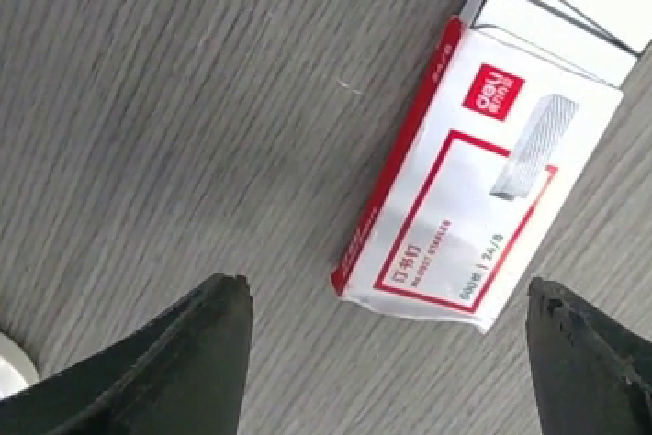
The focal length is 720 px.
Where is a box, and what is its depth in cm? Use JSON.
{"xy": [504, 125], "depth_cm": 15.0}
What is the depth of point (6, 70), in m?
0.141
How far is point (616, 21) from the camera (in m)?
0.144
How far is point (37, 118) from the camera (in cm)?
14.7
